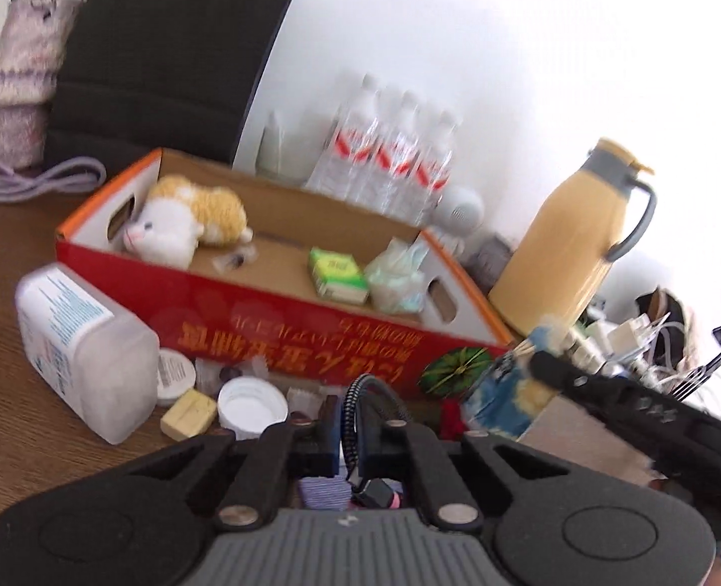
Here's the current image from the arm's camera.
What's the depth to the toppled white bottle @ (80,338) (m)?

Its depth is about 0.128 m.

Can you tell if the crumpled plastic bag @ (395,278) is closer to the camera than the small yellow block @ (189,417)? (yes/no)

no

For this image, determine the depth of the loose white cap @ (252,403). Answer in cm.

The depth is 20.4 cm.

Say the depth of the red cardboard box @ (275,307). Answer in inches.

Close to 8.4 in.

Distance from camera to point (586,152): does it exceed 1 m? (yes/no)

no

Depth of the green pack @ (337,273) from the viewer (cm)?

About 37.5 cm from the camera.

